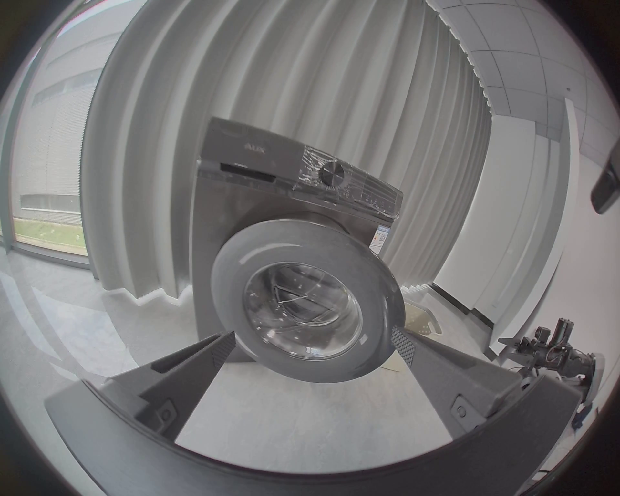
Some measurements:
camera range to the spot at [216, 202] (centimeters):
32.6
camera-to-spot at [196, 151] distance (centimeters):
57.5
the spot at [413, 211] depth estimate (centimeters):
121.3
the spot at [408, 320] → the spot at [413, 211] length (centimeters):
84.5
